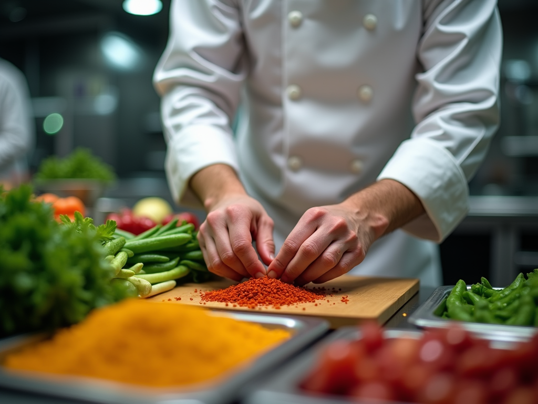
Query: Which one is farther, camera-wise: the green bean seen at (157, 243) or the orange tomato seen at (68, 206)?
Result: The farther one is the orange tomato.
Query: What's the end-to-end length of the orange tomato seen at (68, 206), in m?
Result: Around 0.06 m long.
